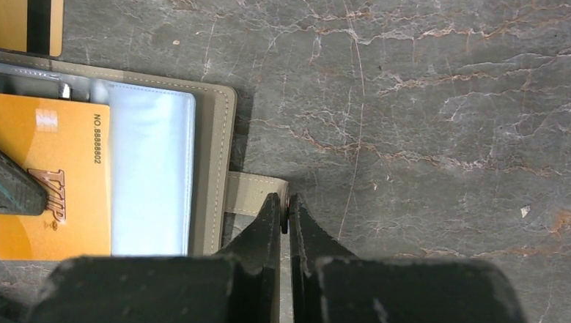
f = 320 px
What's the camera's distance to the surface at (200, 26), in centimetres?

The surface at (200, 26) is at a depth of 15.5 centimetres.

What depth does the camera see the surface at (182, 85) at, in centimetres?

The depth of the surface at (182, 85) is 15.9 centimetres.

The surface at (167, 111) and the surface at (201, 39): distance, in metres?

The vector from the surface at (167, 111) to the surface at (201, 39) has a length of 0.041 metres.

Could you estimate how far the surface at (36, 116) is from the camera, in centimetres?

From where the picture was taken, the surface at (36, 116) is about 14.8 centimetres away.

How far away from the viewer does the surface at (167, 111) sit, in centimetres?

Along the camera's viewing axis, the surface at (167, 111) is 14.5 centimetres out.

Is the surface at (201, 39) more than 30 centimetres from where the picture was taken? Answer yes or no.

No

